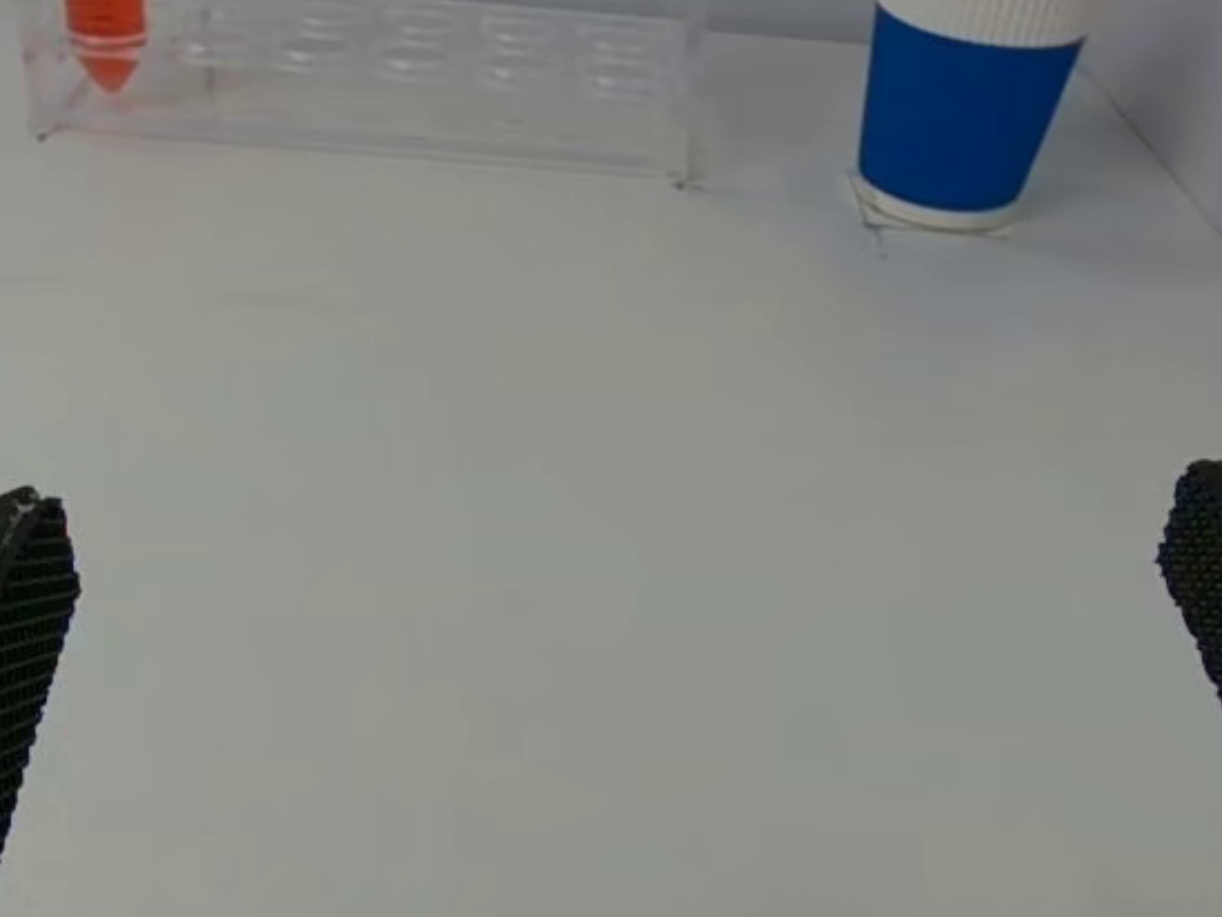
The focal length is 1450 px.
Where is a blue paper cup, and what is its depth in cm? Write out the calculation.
Location: (976, 25)
Edges: (870, 58), (1067, 79)
Apparent span = √((1067 - 870)² + (79 - 58)²) = 198 px
Physical span ≈ 6.4 cm
Depth = focal length × physical span / apparent span = 1450 × 6.4 / 198 = 46.9 cm
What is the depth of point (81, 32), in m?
0.506
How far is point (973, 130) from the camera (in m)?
0.482
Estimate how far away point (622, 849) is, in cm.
27.9
